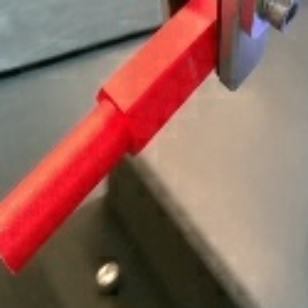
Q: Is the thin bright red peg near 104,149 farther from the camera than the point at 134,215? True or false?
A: false
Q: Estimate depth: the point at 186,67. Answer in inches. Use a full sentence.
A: In this image, the depth of the point at 186,67 is roughly 5.3 inches.
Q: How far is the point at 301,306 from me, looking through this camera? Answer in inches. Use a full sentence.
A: In camera coordinates, the point at 301,306 has a depth of 8.8 inches.
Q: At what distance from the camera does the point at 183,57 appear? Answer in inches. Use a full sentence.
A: The photo places the point at 183,57 at a depth of 5.2 inches.
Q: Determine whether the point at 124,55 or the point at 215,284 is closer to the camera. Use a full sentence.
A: Checking the point at 124,55 against the point at 215,284, the one with less depth is the point at 215,284.
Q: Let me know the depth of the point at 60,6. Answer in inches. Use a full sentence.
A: Measured from the camera, the point at 60,6 is 14.6 inches away.
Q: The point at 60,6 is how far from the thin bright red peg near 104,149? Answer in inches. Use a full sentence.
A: Between the thin bright red peg near 104,149 and the point at 60,6, the distance is 10.7 inches.
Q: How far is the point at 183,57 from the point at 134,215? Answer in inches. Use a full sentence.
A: The distance of the point at 183,57 from the point at 134,215 is about 4.4 inches.
